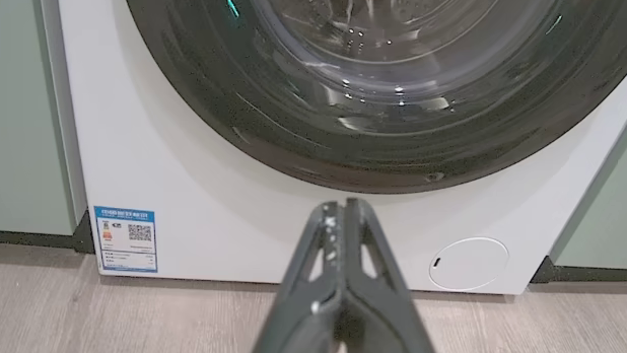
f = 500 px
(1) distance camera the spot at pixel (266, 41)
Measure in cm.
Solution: 46.8 cm
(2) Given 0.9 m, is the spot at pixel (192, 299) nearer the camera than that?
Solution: yes
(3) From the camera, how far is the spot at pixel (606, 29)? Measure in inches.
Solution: 17.3 in
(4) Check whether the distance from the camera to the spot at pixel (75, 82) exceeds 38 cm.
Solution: yes
